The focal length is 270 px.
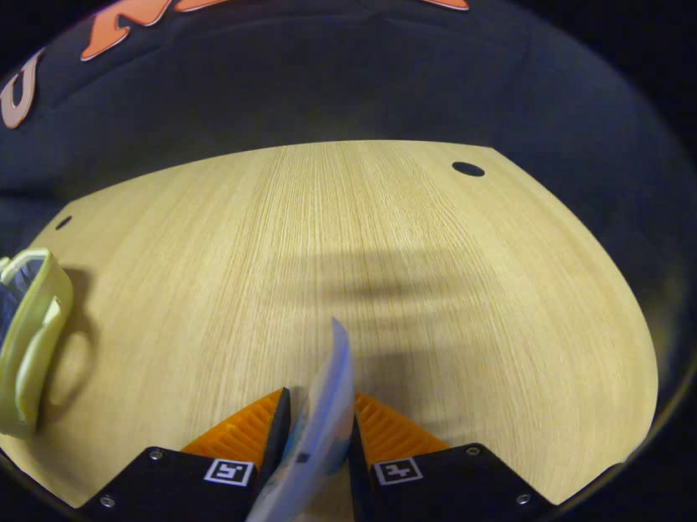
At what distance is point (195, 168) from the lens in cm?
41.1

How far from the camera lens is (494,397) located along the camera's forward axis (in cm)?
14.1

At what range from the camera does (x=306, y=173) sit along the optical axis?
36.0cm

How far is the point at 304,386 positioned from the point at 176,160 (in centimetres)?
52.3

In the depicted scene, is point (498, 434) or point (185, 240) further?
point (185, 240)

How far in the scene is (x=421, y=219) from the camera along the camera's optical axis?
0.906 feet

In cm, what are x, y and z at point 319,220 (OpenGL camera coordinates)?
(-3.0, 4.9, -27.9)

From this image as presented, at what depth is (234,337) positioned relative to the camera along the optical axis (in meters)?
0.182

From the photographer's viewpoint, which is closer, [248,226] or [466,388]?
[466,388]

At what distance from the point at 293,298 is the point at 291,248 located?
2.56 inches

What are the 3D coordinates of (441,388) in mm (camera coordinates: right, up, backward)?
(65, -92, -151)

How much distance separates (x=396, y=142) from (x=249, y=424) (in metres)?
0.497

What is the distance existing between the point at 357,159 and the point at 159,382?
0.404 meters

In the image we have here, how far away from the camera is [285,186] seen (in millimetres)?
335

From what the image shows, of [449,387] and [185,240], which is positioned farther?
[185,240]

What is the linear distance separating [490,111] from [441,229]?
355 millimetres

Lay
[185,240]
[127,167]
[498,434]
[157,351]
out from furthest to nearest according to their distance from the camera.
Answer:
[127,167] → [185,240] → [157,351] → [498,434]

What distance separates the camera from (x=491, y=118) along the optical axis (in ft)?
1.276

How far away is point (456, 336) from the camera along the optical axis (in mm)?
179

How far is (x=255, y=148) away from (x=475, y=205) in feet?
1.276

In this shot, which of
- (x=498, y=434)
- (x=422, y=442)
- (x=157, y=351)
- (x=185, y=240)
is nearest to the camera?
(x=422, y=442)

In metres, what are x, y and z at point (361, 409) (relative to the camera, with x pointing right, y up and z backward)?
(0.009, -0.080, -0.110)

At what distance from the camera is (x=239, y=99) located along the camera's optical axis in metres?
0.344
